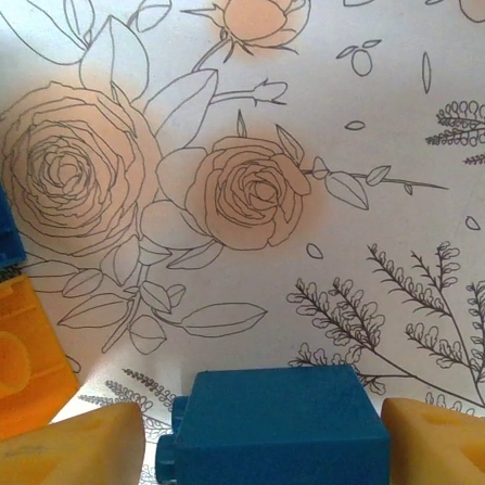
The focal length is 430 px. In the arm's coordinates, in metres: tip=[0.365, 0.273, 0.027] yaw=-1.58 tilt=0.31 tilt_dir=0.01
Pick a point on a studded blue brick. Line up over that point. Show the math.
Studded blue brick: at (286, 444)
Going straight down, the gripper lands at: (262, 421)
Gap right in the picture ≈ 0.004 m
Gap up in the picture ≈ 0.007 m (measured in the arm's xy plane; from this camera angle, the point appears below the landing spot)
Picture right, in the arm's axes = (cos(yaw), sin(yaw)) = (cos(-1.58), sin(-1.58)) = (-0.009, -1.000)
Picture up, in the arm's axes = (-sin(yaw), cos(yaw)) = (1.000, -0.009)
Move = gap right · picture right + gap up · picture up = 0.004 · (-0.009, -1.000) + 0.007 · (1.000, -0.009) = (0.007, -0.004) m
Goal = tip + move = (0.365, 0.273) + (0.007, -0.004) = (0.372, 0.269) m
Distance to move = √(0.007² + (-0.004)²) = 0.008 m
Already lined up (within 0.02 m)? 0.008 < 0.02, so yes
